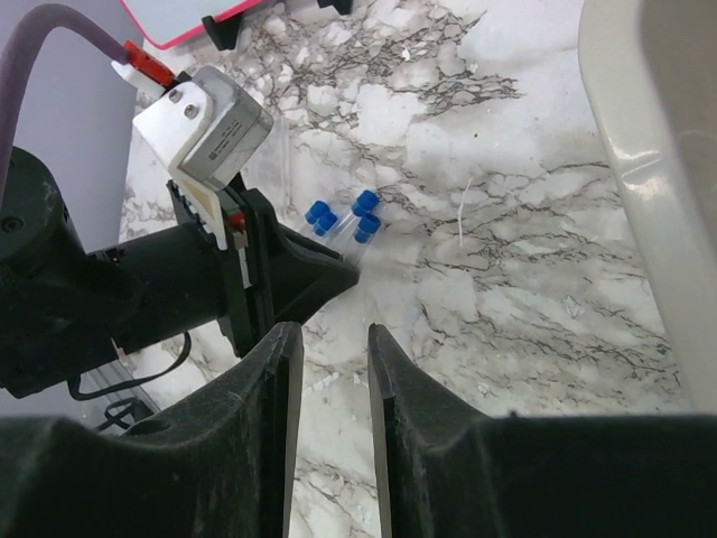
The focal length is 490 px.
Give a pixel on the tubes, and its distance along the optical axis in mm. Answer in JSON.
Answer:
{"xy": [344, 219], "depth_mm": 356}

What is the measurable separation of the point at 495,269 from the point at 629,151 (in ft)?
0.60

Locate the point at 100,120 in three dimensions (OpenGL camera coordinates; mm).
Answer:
(-354, 204, -658)

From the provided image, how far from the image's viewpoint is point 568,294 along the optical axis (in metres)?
0.24

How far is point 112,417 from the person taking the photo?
22.42 inches

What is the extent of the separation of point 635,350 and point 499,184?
0.11m

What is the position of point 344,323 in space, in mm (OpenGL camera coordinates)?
(-10, -40, -354)

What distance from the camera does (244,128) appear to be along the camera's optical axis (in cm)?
20.3

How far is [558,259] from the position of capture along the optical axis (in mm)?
248

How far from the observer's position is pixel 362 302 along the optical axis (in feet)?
1.12

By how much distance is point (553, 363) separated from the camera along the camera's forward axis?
0.816 feet

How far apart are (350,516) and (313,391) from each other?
3.64 inches

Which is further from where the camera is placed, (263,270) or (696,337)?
(263,270)

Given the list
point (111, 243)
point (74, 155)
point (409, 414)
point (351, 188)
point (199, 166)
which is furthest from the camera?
point (111, 243)

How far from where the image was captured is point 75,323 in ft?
0.71

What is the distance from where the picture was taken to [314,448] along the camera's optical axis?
1.233 ft

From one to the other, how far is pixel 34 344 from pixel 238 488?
189 millimetres

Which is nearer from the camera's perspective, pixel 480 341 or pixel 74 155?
pixel 480 341
